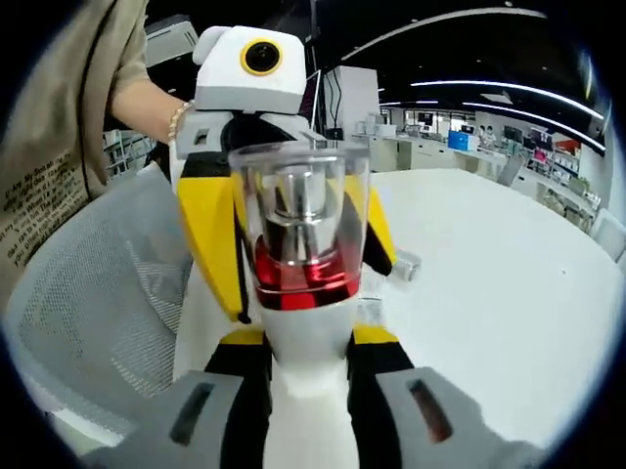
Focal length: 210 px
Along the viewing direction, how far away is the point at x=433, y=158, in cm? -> about 225.6 centimeters
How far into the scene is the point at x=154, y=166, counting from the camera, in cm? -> about 54.2 centimeters
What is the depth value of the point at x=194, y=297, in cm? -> about 22.7 centimeters
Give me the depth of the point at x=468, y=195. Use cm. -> about 48.7 centimeters
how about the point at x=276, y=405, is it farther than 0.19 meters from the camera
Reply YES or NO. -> NO
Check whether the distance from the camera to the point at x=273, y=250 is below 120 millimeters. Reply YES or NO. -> YES
